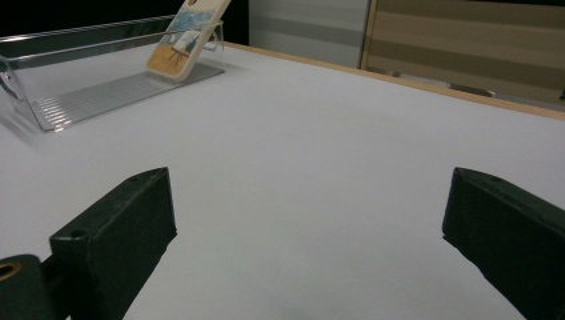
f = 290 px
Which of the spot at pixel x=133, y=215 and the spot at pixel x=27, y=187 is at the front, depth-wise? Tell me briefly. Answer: I'd say the spot at pixel x=133, y=215.
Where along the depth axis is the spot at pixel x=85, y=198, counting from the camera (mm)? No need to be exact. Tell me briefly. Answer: Around 216 mm.
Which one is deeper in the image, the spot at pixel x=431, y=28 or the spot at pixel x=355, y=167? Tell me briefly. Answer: Probably the spot at pixel x=431, y=28.
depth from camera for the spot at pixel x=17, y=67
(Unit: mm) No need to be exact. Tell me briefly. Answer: Estimated at 260 mm.
